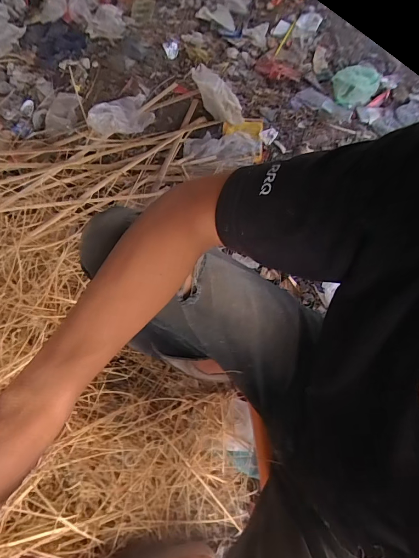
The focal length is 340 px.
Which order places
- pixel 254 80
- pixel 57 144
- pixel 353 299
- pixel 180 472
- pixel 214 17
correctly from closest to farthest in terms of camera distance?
pixel 353 299 → pixel 180 472 → pixel 57 144 → pixel 254 80 → pixel 214 17

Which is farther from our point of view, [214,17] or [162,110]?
[214,17]

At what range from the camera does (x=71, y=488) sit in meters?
0.70

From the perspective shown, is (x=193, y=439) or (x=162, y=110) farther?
(x=162, y=110)

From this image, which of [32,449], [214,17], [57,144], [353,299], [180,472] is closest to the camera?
[32,449]

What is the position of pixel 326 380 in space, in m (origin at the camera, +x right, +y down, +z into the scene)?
(0.144, 0.125, 0.421)

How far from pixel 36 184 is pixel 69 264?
29.1 centimetres

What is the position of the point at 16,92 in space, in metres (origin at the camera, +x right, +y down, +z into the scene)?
(-0.652, -0.630, 1.152)

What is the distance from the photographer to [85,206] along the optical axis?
95.0 centimetres

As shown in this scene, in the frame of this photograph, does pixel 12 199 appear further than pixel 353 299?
Yes

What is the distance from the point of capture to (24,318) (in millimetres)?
800

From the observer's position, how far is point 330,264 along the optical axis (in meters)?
0.32

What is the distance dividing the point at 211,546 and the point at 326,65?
1481mm

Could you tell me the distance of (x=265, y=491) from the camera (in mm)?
496

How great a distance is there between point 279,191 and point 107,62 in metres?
1.17

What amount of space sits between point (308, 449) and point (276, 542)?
0.12 metres

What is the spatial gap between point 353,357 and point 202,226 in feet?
0.70

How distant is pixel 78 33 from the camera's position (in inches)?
50.44

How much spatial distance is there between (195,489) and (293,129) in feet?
3.42

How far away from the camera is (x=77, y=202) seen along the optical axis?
3.088ft

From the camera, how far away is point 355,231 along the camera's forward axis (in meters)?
0.28

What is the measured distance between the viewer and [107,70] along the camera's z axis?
1169mm

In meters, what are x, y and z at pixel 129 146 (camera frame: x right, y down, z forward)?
(-0.242, -0.404, 1.037)
